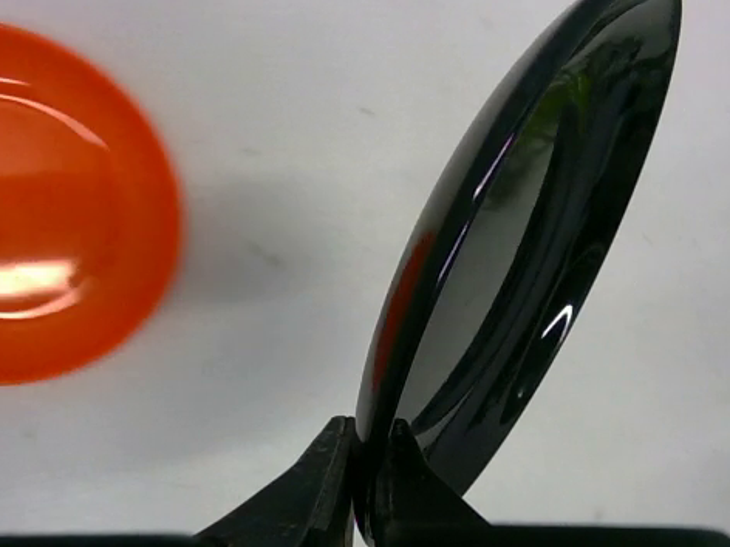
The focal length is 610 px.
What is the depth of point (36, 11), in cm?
25.6
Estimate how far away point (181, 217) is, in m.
0.290
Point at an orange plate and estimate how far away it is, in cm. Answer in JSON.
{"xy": [37, 200], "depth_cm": 25.8}
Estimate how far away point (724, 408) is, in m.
0.465
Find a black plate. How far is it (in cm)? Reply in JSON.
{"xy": [518, 223], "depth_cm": 17.8}
